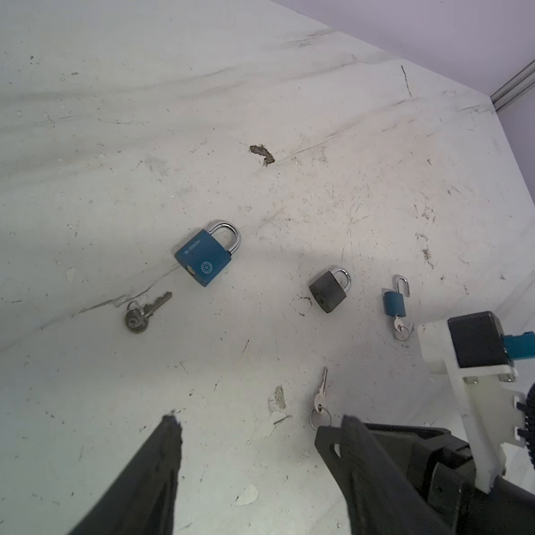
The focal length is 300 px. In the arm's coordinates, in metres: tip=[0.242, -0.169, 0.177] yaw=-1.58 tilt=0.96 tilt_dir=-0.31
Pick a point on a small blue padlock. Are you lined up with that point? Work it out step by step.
Small blue padlock: pixel (397, 301)
Spot straight below the gripper: (179, 423)
Offset right in the image ≈ 0.230 m
Offset up in the image ≈ 0.113 m
Image right, in the arm's axes = (cos(yaw), sin(yaw)) = (cos(-1.58), sin(-1.58)) = (-0.009, -1.000)
Image up, in the arm's axes = (-sin(yaw), cos(yaw)) = (1.000, -0.009)
Move = offset right × image right + offset up × image up = 0.230 × (-0.009, -1.000) + 0.113 × (1.000, -0.009) = (0.111, -0.231) m
Goal = tip + move = (0.242, -0.169) + (0.111, -0.231) = (0.353, -0.400) m
Length of the move = √(0.111² + (-0.231)²) = 0.256 m
Lined up (within 0.02 m)? 0.256 ≥ 0.02, so no
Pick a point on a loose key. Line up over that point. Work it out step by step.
Loose key: pixel (141, 314)
Spot straight below the gripper: (179, 423)
Offset right in the image ≈ -0.038 m
Offset up in the image ≈ 0.074 m
Image right, in the arm's axes = (cos(yaw), sin(yaw)) = (cos(-1.58), sin(-1.58)) = (-0.009, -1.000)
Image up, in the arm's axes = (-sin(yaw), cos(yaw)) = (1.000, -0.009)
Move = offset right × image right + offset up × image up = -0.038 × (-0.009, -1.000) + 0.074 × (1.000, -0.009) = (0.074, 0.037) m
Goal = tip + move = (0.242, -0.169) + (0.074, 0.037) = (0.316, -0.132) m
Length of the move = √(0.074² + 0.037²) = 0.083 m
Lined up to begin with (within 0.02 m)? 0.083 ≥ 0.02, so no
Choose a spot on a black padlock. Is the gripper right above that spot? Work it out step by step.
Black padlock: pixel (327, 291)
Spot straight below the gripper: (179, 423)
Offset right in the image ≈ 0.135 m
Offset up in the image ≈ 0.111 m
Image right, in the arm's axes = (cos(yaw), sin(yaw)) = (cos(-1.58), sin(-1.58)) = (-0.009, -1.000)
Image up, in the arm's axes = (-sin(yaw), cos(yaw)) = (1.000, -0.009)
Move = offset right × image right + offset up × image up = 0.135 × (-0.009, -1.000) + 0.111 × (1.000, -0.009) = (0.110, -0.136) m
Goal = tip + move = (0.242, -0.169) + (0.110, -0.136) = (0.352, -0.305) m
Length of the move = √(0.110² + (-0.136)²) = 0.175 m
Lined up (within 0.02 m)? 0.175 ≥ 0.02, so no
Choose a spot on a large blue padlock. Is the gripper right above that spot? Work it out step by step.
Large blue padlock: pixel (203, 257)
Spot straight below the gripper: (179, 423)
Offset right in the image ≈ 0.005 m
Offset up in the image ≈ 0.123 m
Image right, in the arm's axes = (cos(yaw), sin(yaw)) = (cos(-1.58), sin(-1.58)) = (-0.009, -1.000)
Image up, in the arm's axes = (-sin(yaw), cos(yaw)) = (1.000, -0.009)
Move = offset right × image right + offset up × image up = 0.005 × (-0.009, -1.000) + 0.123 × (1.000, -0.009) = (0.123, -0.006) m
Goal = tip + move = (0.242, -0.169) + (0.123, -0.006) = (0.365, -0.175) m
Length of the move = √(0.123² + (-0.006)²) = 0.123 m
Lined up (within 0.02 m)? 0.123 ≥ 0.02, so no
